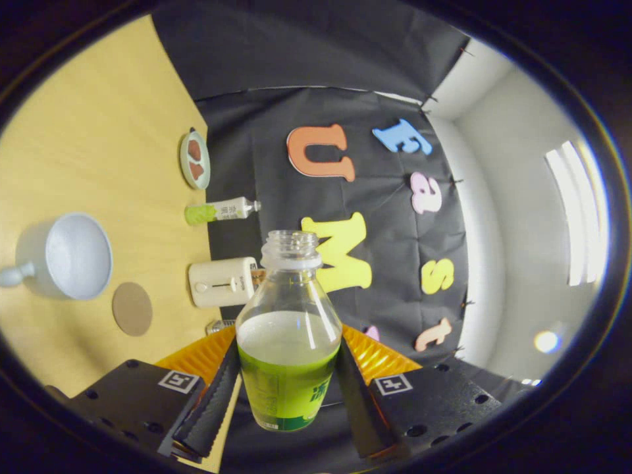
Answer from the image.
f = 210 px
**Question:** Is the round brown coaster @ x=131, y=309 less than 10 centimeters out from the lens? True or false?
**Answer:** False.

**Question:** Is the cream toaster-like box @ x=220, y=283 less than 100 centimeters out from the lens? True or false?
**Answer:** True.

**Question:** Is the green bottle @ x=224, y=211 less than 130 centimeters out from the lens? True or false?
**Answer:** True.

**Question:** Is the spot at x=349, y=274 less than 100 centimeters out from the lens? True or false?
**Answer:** True.

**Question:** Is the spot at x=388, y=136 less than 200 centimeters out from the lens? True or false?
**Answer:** True.

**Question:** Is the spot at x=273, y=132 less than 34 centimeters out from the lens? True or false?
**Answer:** False.

